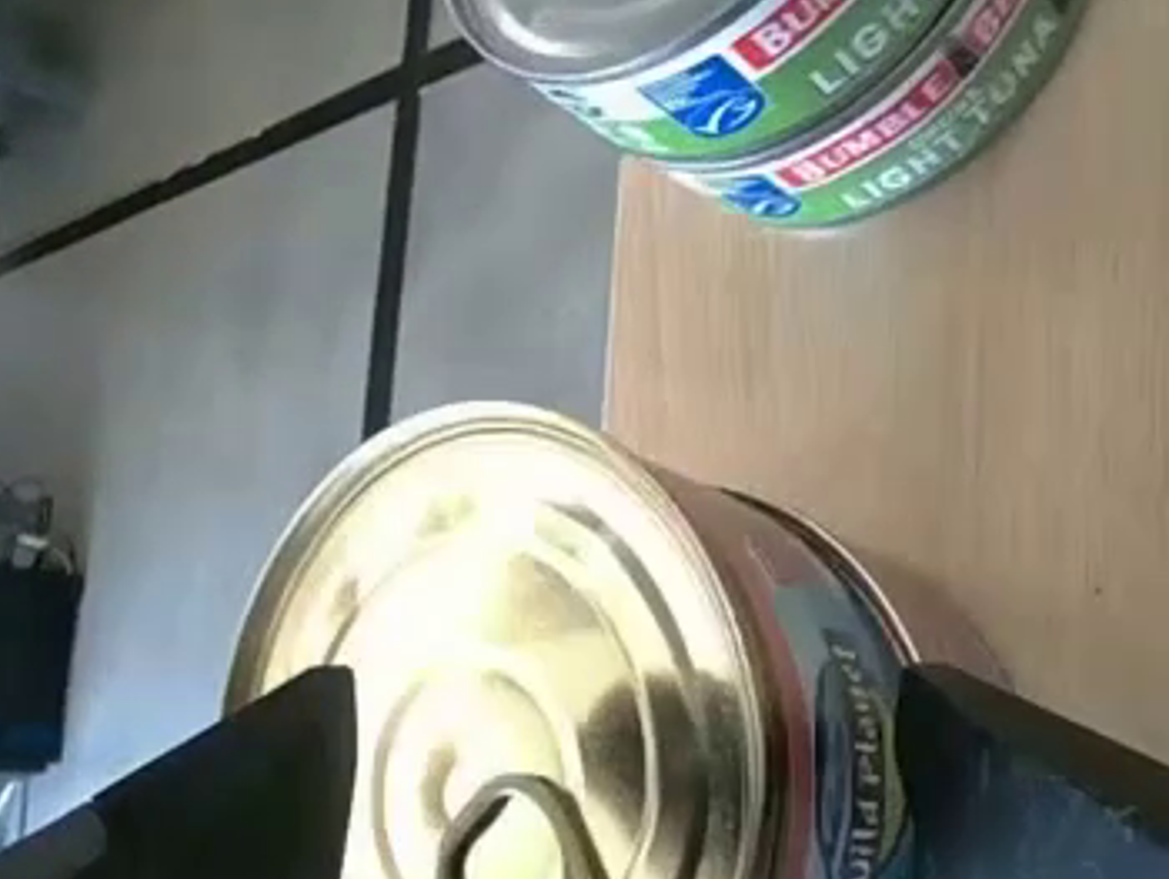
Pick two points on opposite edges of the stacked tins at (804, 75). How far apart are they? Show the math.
True size ≈ 8.4 cm
Opposite edges: (516, 75), (1050, 75)
Size in the image = 1050 - 516 = 534 px
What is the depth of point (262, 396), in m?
2.129
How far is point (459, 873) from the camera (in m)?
0.115
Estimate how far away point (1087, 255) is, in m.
0.163
